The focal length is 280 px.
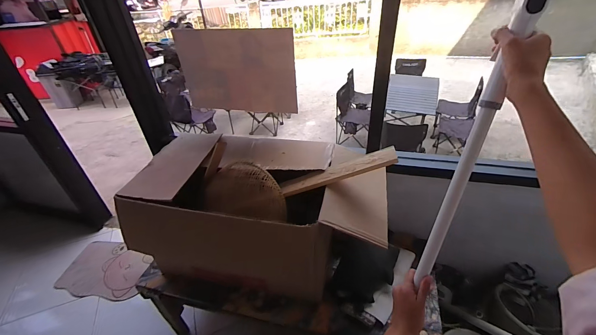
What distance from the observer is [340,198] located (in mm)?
864

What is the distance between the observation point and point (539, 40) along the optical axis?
35.8 cm

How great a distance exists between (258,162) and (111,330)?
48.97 inches

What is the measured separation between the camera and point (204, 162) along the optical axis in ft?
3.397

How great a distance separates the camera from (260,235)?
1.107 m

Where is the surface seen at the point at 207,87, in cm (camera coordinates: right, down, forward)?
(-38.3, -33.9, 117.4)

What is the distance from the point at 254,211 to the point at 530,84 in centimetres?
74.2

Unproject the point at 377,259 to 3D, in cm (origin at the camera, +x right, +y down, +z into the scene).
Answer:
(30.4, 35.2, 106.3)

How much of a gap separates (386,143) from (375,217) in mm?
1380

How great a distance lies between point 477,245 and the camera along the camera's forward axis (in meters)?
1.314

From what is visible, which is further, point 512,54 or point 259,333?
point 259,333

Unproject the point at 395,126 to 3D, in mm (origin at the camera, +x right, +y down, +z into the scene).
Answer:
(724, -308, 2059)

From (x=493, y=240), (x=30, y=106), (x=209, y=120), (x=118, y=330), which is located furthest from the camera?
(x=209, y=120)

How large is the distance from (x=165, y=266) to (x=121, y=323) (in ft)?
2.037

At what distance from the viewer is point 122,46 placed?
3.684 feet

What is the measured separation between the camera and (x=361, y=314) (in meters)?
0.984

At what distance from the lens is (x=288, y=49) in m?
0.978

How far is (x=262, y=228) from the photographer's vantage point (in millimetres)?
1101

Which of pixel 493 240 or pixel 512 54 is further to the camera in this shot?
pixel 493 240

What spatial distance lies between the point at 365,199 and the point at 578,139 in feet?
1.946

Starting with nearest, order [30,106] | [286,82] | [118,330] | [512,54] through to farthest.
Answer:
[512,54] < [286,82] < [118,330] < [30,106]

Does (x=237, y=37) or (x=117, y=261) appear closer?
(x=237, y=37)

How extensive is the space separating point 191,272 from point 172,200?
39.0 centimetres
